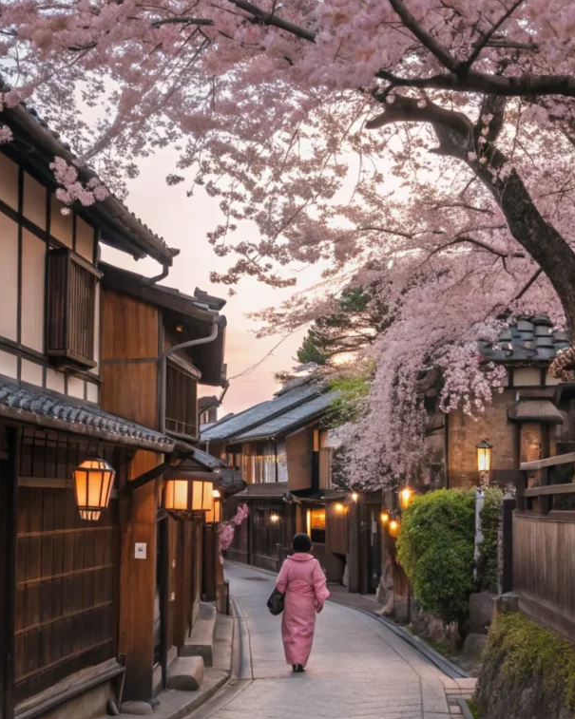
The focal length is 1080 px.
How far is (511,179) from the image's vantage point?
1299 centimetres

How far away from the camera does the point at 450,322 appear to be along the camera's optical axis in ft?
82.7

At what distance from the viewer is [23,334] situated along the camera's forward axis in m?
11.1

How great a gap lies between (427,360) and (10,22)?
2180 centimetres

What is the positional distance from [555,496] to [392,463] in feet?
59.8

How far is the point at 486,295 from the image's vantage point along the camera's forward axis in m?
22.5

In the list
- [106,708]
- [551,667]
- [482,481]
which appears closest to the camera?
[551,667]

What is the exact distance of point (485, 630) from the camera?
21.4m

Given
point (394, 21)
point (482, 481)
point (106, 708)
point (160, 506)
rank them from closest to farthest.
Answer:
point (394, 21)
point (106, 708)
point (160, 506)
point (482, 481)

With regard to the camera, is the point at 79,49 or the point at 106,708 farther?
the point at 106,708

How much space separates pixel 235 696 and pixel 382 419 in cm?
1593

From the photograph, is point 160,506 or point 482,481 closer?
point 160,506

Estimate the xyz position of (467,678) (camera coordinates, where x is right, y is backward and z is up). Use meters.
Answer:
(3.10, -18.39, -5.50)

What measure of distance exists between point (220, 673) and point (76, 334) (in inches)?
295

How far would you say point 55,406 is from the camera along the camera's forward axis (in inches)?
382

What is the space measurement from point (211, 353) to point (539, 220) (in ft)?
31.2

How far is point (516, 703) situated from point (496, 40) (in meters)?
6.67

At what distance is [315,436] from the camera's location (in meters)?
51.6

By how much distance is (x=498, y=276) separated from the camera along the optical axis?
21.4 metres

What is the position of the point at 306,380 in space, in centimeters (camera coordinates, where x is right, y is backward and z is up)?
(88, -5005, -98)

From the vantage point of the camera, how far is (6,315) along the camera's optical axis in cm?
1058

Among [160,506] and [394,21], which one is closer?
[394,21]

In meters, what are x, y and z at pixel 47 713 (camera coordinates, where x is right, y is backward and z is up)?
(-2.49, -10.98, -3.69)
